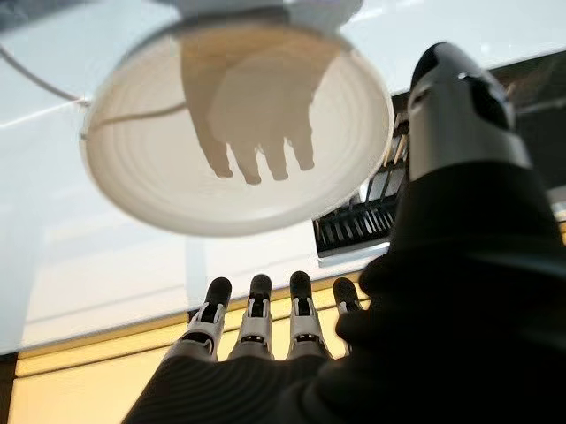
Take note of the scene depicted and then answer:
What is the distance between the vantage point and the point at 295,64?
14.4 cm

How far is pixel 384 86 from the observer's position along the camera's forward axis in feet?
0.542

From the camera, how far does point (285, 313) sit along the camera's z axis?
61.4 cm

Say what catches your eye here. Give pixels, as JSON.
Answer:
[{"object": "plate", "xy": [176, 150]}]

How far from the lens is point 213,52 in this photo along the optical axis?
129mm

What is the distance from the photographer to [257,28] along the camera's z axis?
0.402ft

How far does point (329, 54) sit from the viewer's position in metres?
0.141
